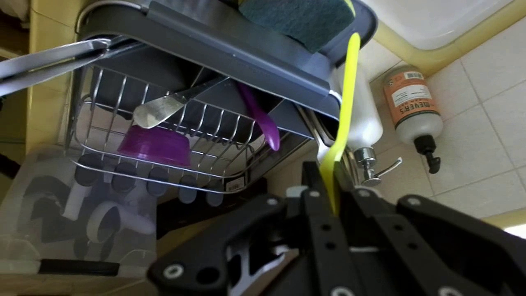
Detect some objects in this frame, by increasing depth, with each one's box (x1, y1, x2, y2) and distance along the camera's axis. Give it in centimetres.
1. metal tongs: [0, 37, 144, 96]; 23.4 cm
2. metal butter knife: [133, 76, 229, 129]; 28.7 cm
3. purple spoon: [236, 82, 280, 151]; 34.6 cm
4. white soap dispenser: [338, 64, 402, 186]; 43.7 cm
5. purple bowl: [118, 125, 190, 166]; 47.1 cm
6. clear plastic bin: [0, 146, 165, 278]; 61.0 cm
7. metal dish rack: [65, 65, 309, 194]; 65.8 cm

